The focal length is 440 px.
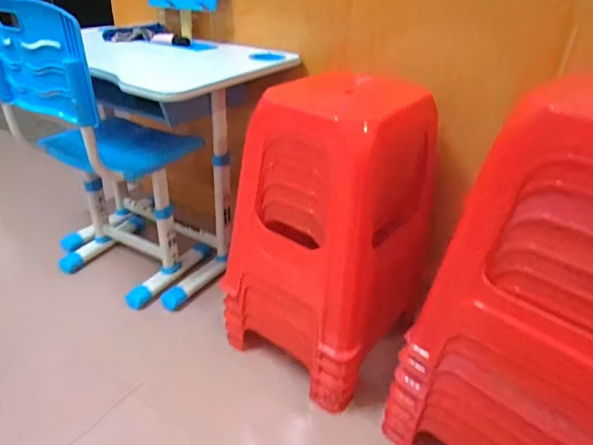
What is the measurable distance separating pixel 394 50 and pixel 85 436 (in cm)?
108.9

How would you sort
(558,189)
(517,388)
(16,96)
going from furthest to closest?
1. (16,96)
2. (517,388)
3. (558,189)

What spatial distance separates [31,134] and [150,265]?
4.274ft

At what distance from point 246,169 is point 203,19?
0.59 m

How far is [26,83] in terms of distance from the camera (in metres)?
0.92

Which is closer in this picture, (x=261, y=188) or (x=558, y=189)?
(x=558, y=189)

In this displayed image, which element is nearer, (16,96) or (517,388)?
(517,388)

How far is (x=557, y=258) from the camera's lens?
2.040ft

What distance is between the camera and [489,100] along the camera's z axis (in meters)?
0.94

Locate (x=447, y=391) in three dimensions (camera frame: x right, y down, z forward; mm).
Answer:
(262, 294, 780)

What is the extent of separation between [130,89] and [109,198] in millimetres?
750

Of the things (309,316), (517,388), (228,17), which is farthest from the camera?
(228,17)

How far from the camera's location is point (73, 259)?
1.34 m

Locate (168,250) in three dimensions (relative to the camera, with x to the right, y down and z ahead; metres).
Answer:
(-0.377, 0.081, 1.265)

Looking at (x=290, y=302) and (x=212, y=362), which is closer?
(x=290, y=302)

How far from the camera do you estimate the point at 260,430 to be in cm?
102.6

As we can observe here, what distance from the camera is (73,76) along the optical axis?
84.1cm

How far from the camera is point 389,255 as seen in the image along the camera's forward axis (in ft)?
3.21

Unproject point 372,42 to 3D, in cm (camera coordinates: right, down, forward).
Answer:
(17.3, -41.4, 102.1)

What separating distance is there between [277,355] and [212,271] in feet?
1.08

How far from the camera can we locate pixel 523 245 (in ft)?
2.15

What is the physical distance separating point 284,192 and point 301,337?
0.31m

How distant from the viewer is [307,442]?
1018 millimetres
